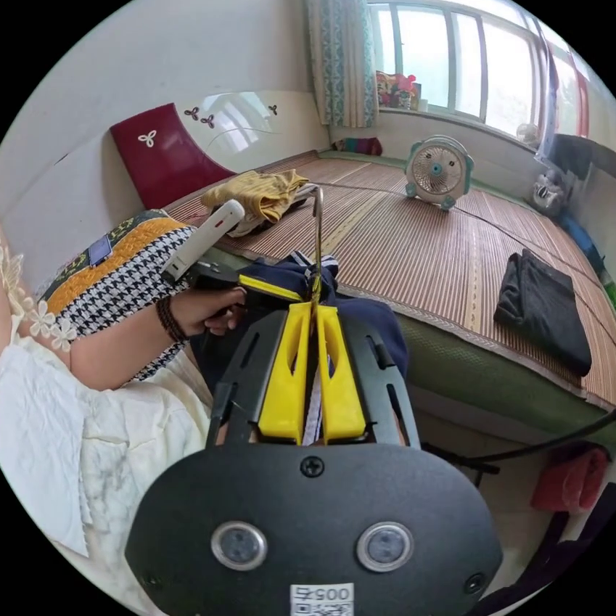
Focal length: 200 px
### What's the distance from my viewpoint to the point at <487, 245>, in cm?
54.4

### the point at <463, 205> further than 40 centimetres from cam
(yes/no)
Yes

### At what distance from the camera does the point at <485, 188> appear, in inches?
42.3

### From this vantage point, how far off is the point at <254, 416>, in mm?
62

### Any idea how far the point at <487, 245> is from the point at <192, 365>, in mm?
956

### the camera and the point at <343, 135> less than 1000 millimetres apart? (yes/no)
No

